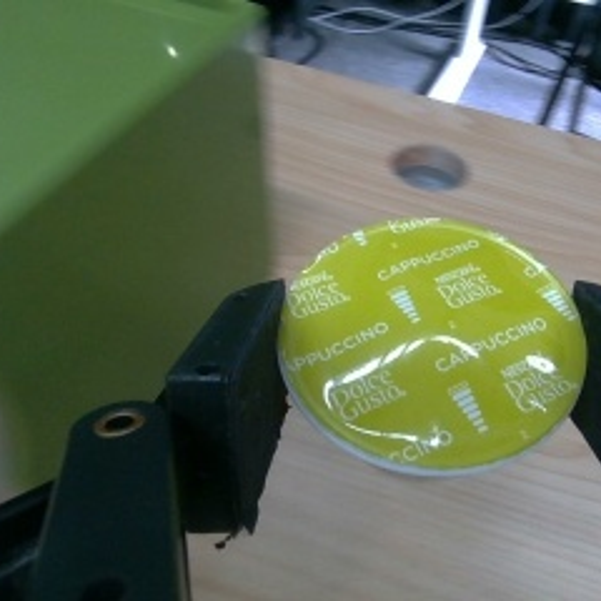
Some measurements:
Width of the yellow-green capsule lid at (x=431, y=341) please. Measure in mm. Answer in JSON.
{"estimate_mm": 48}
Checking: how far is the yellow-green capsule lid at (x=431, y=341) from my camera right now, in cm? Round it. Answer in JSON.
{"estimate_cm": 8}
